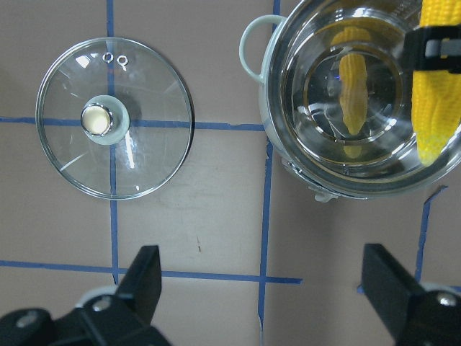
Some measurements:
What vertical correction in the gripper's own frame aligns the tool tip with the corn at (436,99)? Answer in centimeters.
7.2 centimeters up
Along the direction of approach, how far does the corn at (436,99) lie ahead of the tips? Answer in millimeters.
roughly 130 millimeters
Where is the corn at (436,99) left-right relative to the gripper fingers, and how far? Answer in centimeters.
14.5 centimeters to the right
